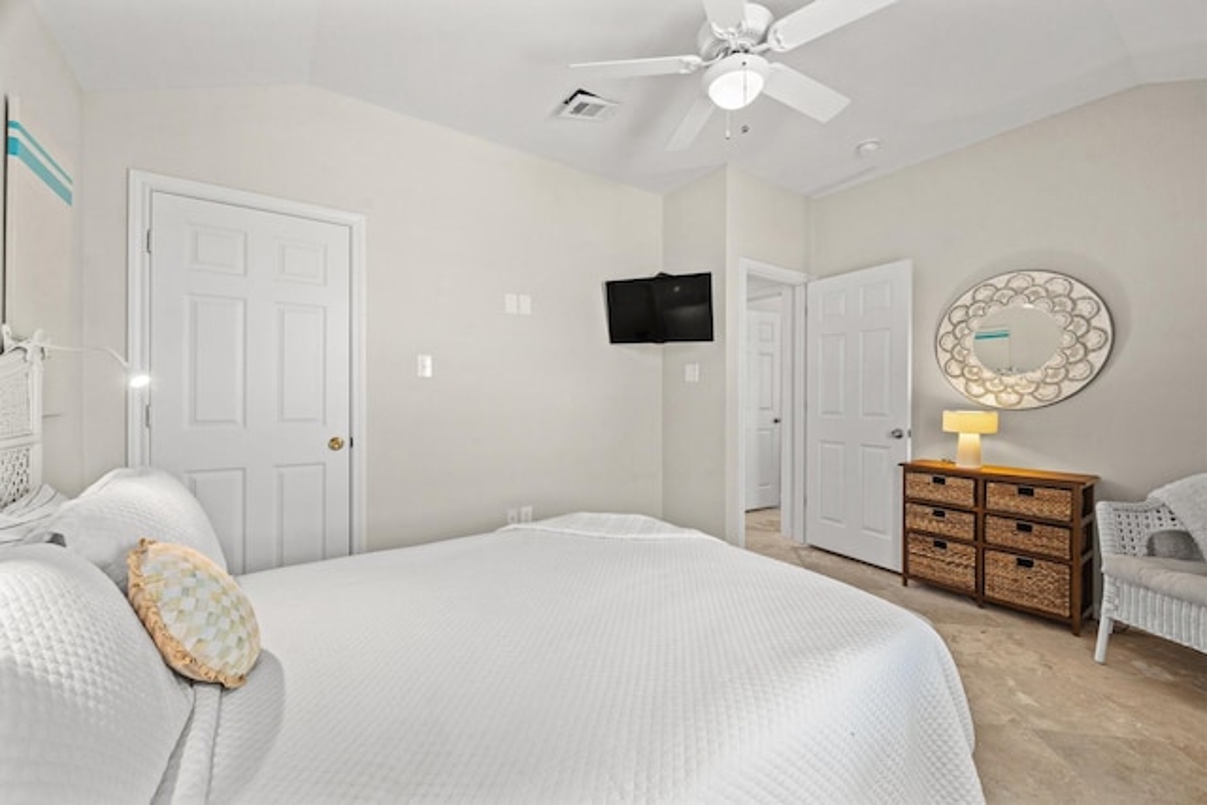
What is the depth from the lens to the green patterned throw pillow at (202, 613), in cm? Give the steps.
Edges: (147, 538), (238, 688)
True size parallel to the image plane ≈ 33.5 cm
Size in pixels = sqrt((238 - 147)^2 + (688 - 538)^2) = 175 px
Focal length ≈ 530 px
Distance from the camera = focal length * true size / size in pixels = 530 * 33.5 / 175 = 101.5 cm
